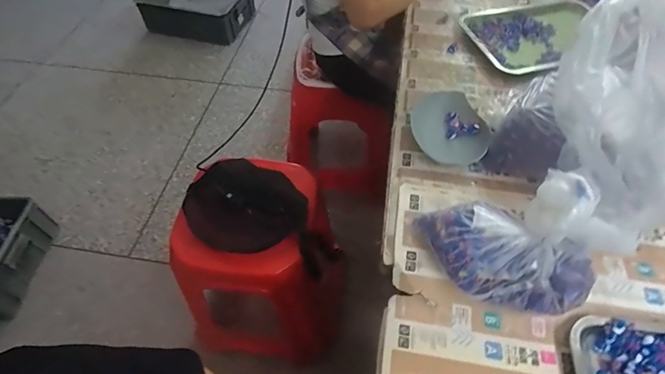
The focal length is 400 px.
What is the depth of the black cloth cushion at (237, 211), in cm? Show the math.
Opposite edges: (182, 206), (308, 206)
Physical size ≈ 26.5 cm
Apparent size = 308 - 182 = 126 px
Depth = focal length · physical size / apparent size = 400 · 26.5 / 126 = 84.1 cm
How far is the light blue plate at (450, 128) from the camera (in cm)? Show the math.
Opposite edges: (411, 129), (489, 129)
Physical size ≈ 12.7 cm
Apparent size = 489 - 411 = 78 px
Depth = focal length · physical size / apparent size = 400 · 12.7 / 78 = 65.1 cm
